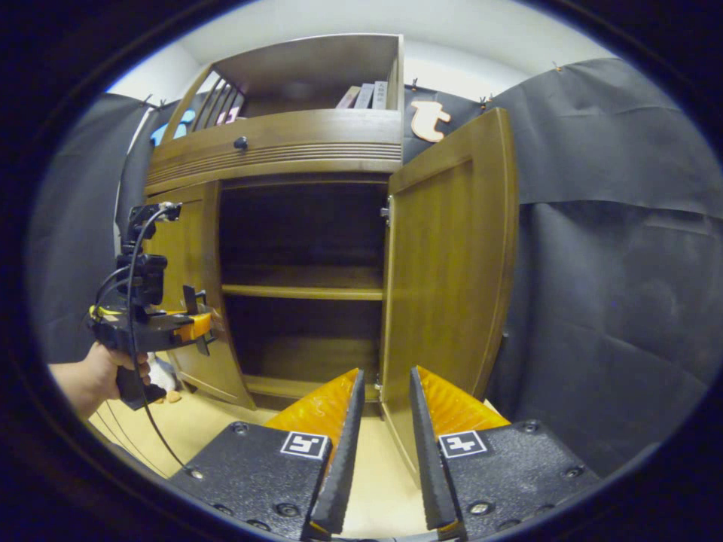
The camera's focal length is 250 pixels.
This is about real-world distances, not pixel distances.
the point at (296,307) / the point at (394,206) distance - 59.1 centimeters
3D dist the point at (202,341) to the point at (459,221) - 42.0 centimeters
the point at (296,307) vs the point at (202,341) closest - the point at (202,341)
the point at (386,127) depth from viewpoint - 35.8 centimeters
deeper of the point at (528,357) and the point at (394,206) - the point at (528,357)
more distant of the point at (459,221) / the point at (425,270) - the point at (425,270)
